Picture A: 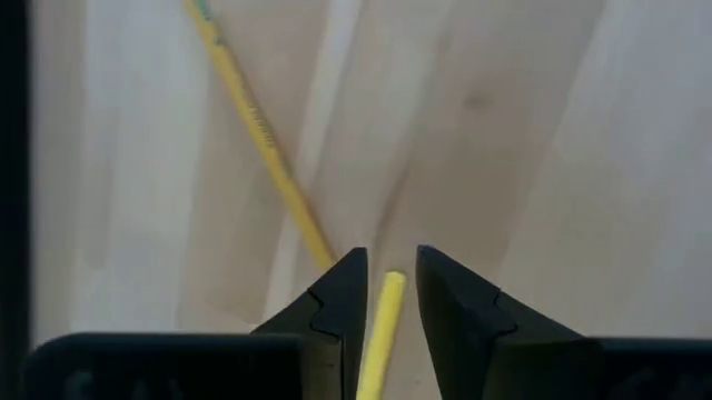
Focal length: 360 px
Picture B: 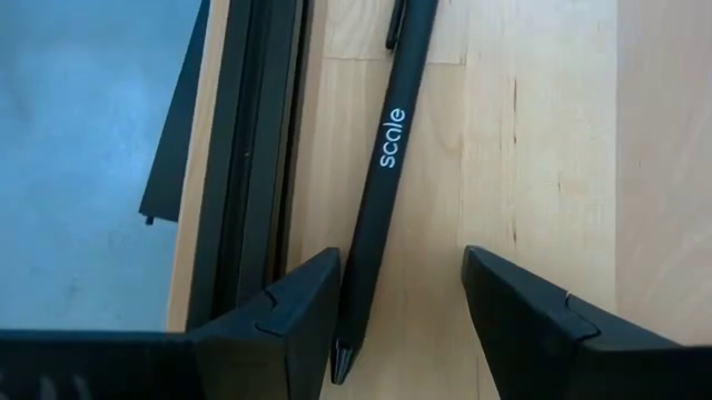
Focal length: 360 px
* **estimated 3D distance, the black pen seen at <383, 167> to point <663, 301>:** 8.2 centimeters
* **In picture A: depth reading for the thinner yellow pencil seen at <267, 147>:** 15.9 centimeters
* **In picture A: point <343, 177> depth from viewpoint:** 15.3 centimeters
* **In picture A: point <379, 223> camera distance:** 15.2 centimeters
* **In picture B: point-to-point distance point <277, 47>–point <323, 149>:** 3.0 centimeters
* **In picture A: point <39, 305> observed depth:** 21.5 centimeters
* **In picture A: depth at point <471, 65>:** 13.2 centimeters
